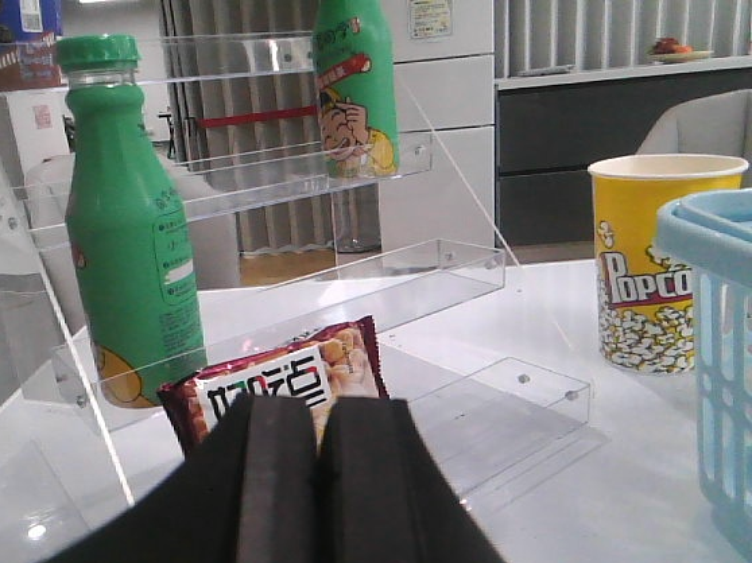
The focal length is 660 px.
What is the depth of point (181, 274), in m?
0.379
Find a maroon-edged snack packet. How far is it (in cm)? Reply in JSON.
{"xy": [279, 385], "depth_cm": 37.7}
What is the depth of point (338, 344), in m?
0.404
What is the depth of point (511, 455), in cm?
48.7
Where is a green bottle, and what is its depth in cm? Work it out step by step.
Pixel: (128, 228)
Endpoints: (68, 230), (184, 207)
Span in pixels = √((184 − 68)² + (230 − 207)²) = 118 px
Actual span ≈ 6.4 cm
Distance = focal length × actual span / span in pixels = 660 × 6.4 / 118 = 35.8 cm
